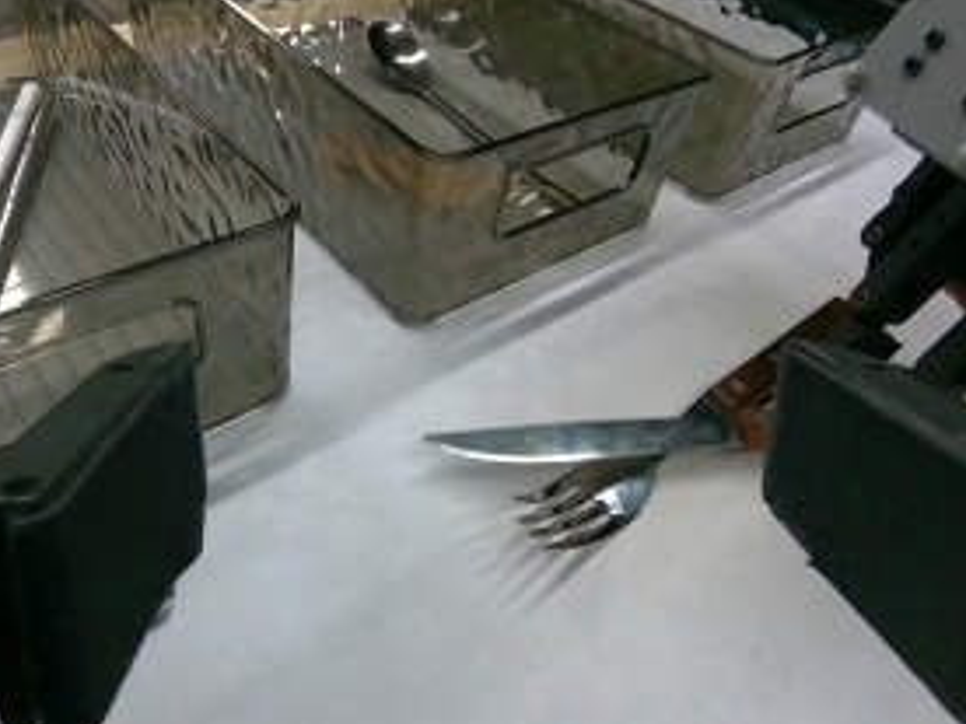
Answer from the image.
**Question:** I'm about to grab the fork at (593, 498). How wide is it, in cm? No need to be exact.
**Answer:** 2cm

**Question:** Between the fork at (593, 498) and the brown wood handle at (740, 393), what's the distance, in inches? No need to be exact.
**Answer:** 3in

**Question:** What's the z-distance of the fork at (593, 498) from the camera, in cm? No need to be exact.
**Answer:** 24cm

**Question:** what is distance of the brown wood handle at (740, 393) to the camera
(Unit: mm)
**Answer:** 273mm

